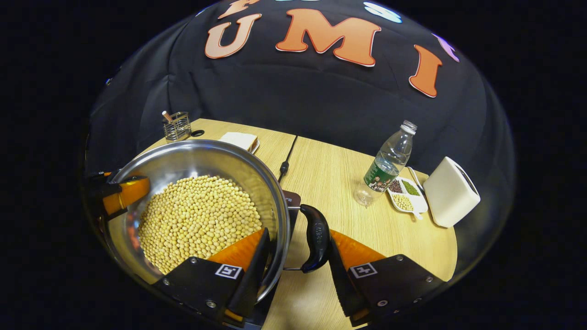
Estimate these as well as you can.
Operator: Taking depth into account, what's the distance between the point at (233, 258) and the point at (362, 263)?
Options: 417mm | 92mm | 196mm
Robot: 92mm
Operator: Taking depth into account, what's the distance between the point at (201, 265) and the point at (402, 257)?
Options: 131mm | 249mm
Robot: 131mm
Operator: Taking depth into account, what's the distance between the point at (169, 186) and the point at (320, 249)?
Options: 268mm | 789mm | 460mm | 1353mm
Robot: 268mm
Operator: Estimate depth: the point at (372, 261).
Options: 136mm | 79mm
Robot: 79mm
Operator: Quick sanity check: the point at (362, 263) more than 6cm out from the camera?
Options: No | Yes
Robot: Yes
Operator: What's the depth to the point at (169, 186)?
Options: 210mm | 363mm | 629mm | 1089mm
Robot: 210mm
